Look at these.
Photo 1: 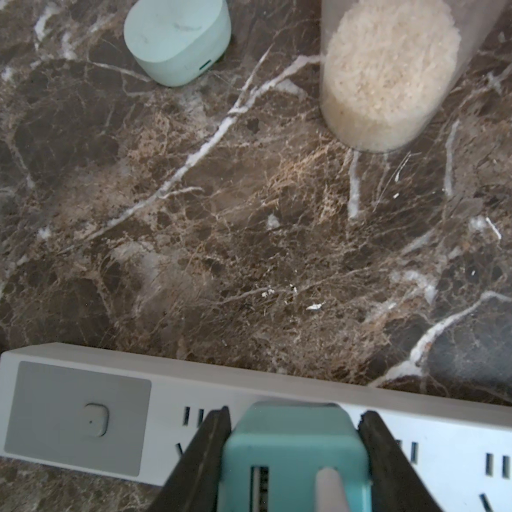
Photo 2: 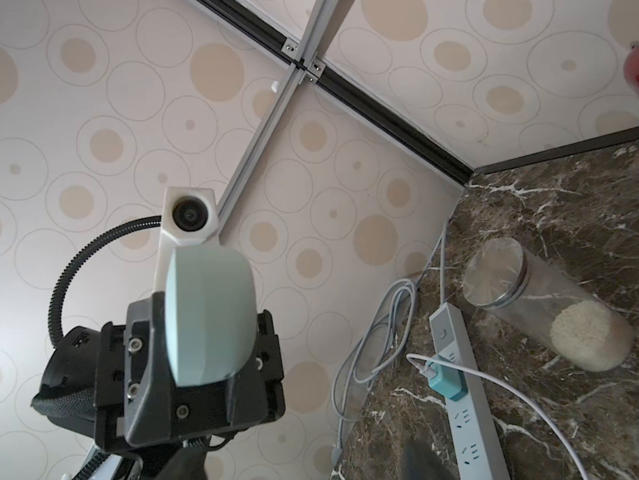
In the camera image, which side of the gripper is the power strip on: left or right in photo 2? right
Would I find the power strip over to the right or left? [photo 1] right
